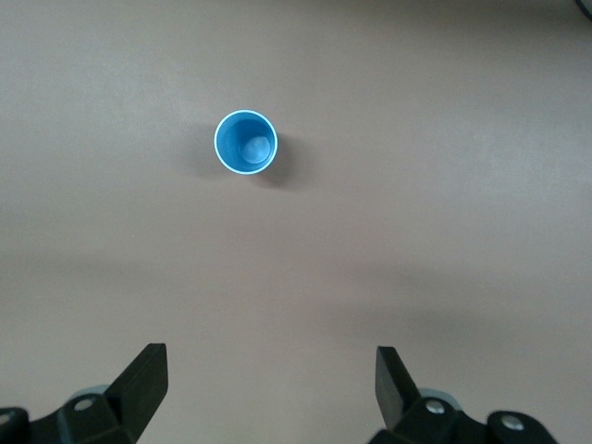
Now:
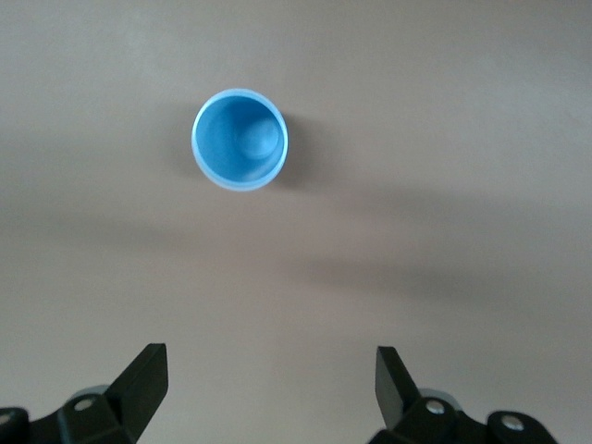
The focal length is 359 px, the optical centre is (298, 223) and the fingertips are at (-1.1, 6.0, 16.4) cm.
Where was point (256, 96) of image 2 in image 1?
[259, 116]
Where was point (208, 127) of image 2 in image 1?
[224, 135]
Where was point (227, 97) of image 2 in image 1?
[238, 114]
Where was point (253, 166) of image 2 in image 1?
[251, 167]
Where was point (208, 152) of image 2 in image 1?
[223, 151]
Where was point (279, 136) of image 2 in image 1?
[271, 146]
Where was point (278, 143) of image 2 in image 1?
[270, 151]
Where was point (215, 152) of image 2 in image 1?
[227, 153]
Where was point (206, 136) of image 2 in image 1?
[222, 141]
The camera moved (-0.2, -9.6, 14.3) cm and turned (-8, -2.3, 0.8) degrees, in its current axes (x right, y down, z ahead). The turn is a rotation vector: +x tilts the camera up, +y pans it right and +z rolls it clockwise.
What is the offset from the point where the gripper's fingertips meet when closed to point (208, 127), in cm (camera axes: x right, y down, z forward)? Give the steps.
Same point in image 1: (224, 135)
Lens distortion: small
Without the rotation = (224, 135) rotated by (8, 2.3, -0.8) degrees = (234, 82)
Shift in y = 82 - 127 = -45 px
Pixels from centre = 82 - 223 = -141 px
Depth = (focal length * move down - pixels from centre * move ahead) / shift = (359 * (-9.6) - (-141) * 14.3) / (-45) = (-3446.4 - (-2016.3)) / (-45) = -1430.1 / (-45) = 31.8 cm
Right of the camera = (x - centre x) * depth / focal length = (208 - 298) * 31.8 / 359 = -8.0 cm
Down from the camera = (y - centre y) * depth / focal length = (127 - 223) * 31.8 / 359 = -8.5 cm
Offset = (right, down, depth) - fingertips = (-8.0, -8.5, 31.8) - (-1.1, 6.0, 16.4) = (-6.9, -14.5, 15.4) cm
Between the fingers? no
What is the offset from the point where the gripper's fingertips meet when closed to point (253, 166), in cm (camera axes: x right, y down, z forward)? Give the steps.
Same point in image 1: (251, 167)
Lens distortion: small
Without the rotation = (251, 167) rotated by (8, 2.3, -0.8) degrees = (263, 115)
Shift in y = 115 - 166 = -51 px
Pixels from centre = 115 - 223 = -108 px
Depth = (focal length * move down - pixels from centre * move ahead) / shift = (359 * (-9.6) - (-108) * 14.3) / (-51) = (-3446.4 - (-1544.4)) / (-51) = -1902 / (-51) = 37.3 cm
Right of the camera = (x - centre x) * depth / focal length = (253 - 298) * 37.3 / 359 = -4.7 cm
Down from the camera = (y - centre y) * depth / focal length = (166 - 223) * 37.3 / 359 = -5.9 cm
Offset = (right, down, depth) - fingertips = (-4.7, -5.9, 37.3) - (-1.1, 6.0, 16.4) = (-3.6, -11.9, 20.9) cm
Between the fingers? no
